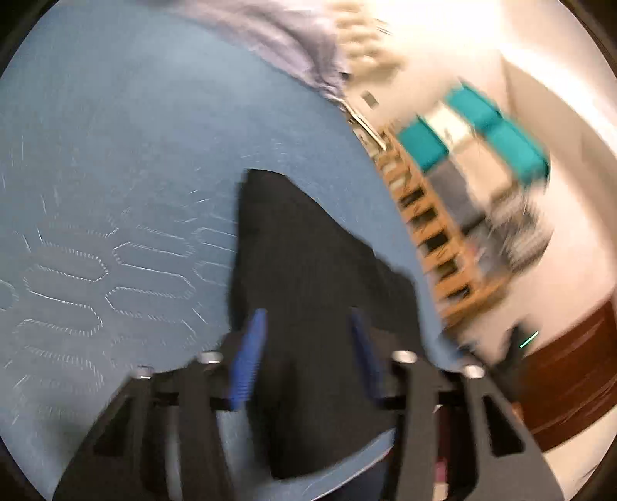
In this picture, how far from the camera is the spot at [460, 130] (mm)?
approximately 1766 millimeters
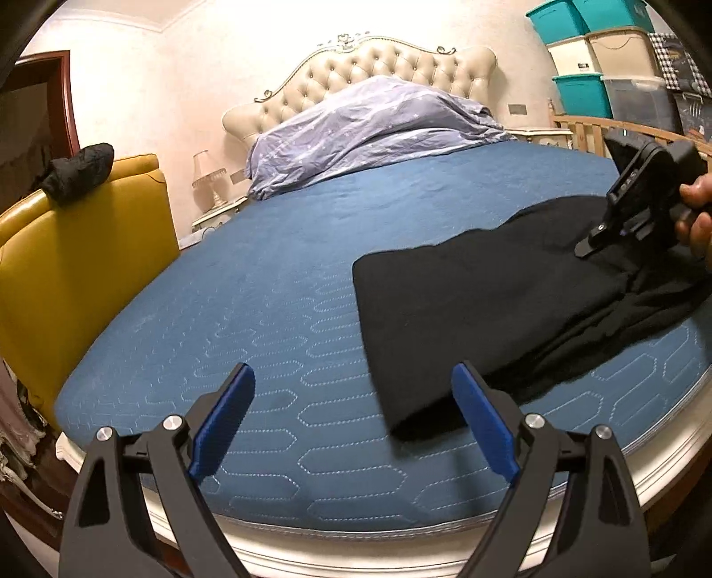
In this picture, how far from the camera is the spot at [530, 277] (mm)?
approximately 207 millimeters
